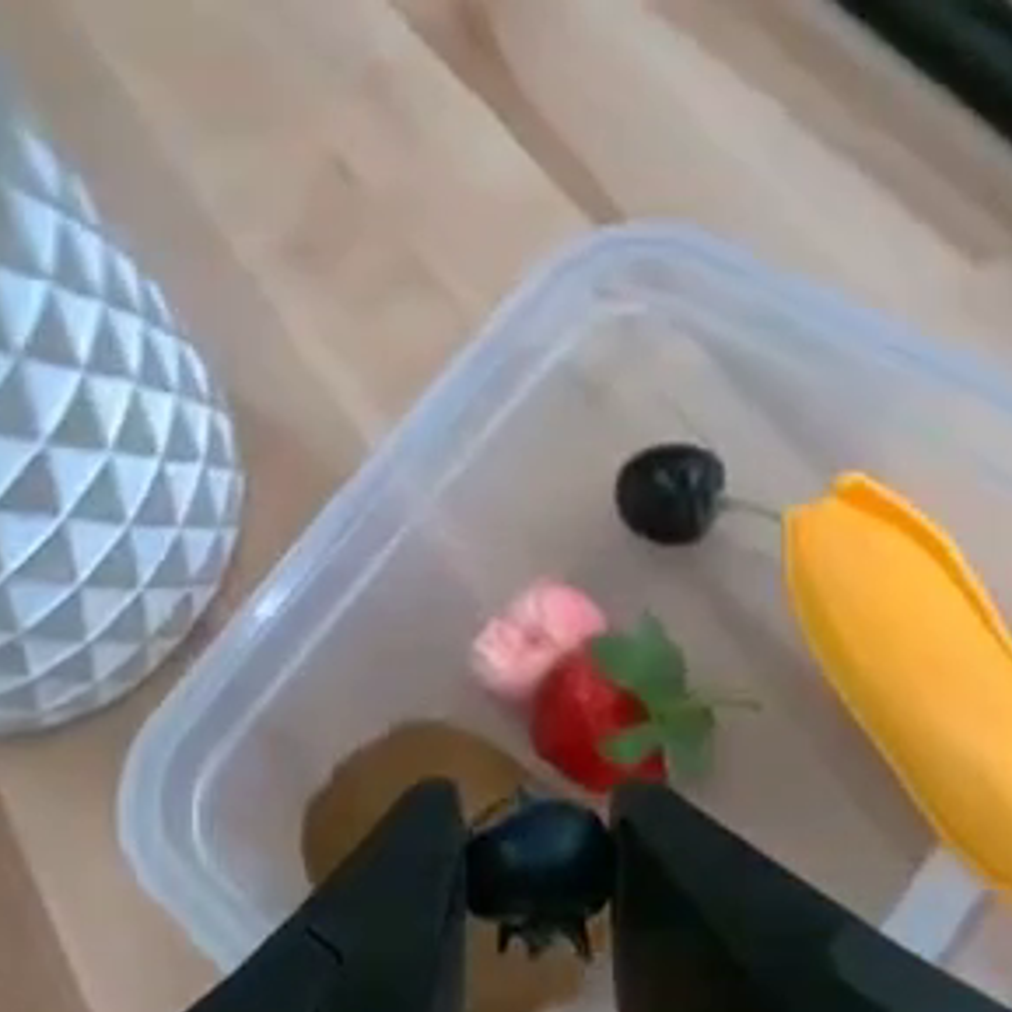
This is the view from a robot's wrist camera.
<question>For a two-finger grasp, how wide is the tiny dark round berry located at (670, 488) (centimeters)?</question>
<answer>Roughly 2.4 cm.</answer>
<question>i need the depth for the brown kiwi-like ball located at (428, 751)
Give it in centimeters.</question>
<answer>23.4 cm, roughly.</answer>
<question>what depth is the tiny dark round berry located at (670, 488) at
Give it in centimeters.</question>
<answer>26.1 cm, roughly.</answer>
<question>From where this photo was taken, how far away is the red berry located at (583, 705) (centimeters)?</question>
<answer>I'd estimate 23.8 cm.</answer>
